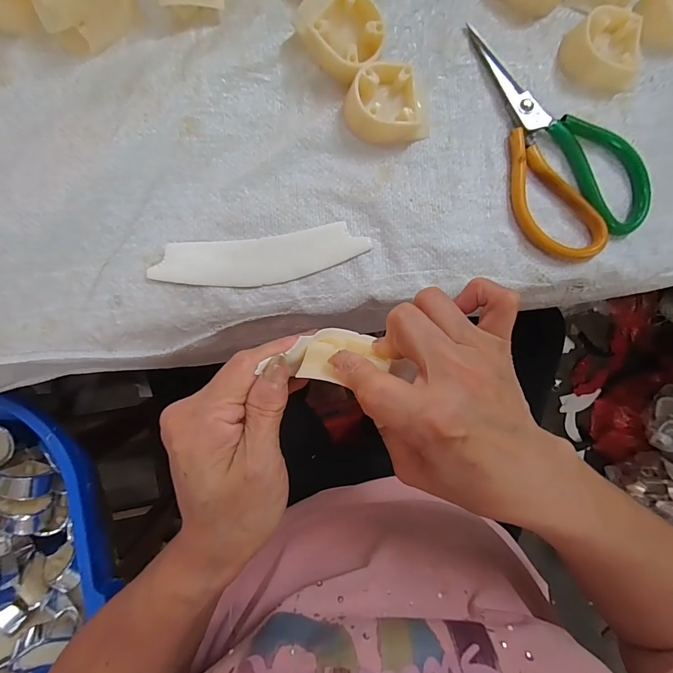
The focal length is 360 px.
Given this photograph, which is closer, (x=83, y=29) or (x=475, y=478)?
(x=475, y=478)

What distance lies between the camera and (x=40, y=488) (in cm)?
41.9

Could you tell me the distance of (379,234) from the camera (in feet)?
0.887

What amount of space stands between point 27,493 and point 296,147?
0.474 m

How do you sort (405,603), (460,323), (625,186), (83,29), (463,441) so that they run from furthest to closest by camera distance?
(625,186) > (83,29) > (405,603) > (460,323) > (463,441)

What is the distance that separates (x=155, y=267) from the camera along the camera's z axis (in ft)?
0.842

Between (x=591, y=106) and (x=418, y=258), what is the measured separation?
0.187m

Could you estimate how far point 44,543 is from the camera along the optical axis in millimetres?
449

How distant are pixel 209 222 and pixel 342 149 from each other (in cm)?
11.4

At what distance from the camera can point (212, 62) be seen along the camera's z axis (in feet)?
0.839

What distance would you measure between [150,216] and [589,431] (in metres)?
1.181

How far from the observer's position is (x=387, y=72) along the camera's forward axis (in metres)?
0.256

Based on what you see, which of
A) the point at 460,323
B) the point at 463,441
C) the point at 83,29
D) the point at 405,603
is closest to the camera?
the point at 463,441

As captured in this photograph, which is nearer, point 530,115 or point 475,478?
point 475,478

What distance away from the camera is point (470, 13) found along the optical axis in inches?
11.07

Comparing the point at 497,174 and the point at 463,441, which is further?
the point at 497,174

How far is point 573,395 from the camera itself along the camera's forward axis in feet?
3.282

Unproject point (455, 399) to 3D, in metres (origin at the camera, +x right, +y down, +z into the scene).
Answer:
(0.052, 0.028, 0.159)

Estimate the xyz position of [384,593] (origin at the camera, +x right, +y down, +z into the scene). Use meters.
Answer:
(0.030, 0.161, 0.226)

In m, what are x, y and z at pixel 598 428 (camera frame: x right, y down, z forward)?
(0.727, 0.255, 1.001)

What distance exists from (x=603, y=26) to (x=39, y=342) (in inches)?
18.48

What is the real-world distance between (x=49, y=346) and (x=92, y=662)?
0.626 feet

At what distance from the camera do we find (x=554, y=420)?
1.003 metres
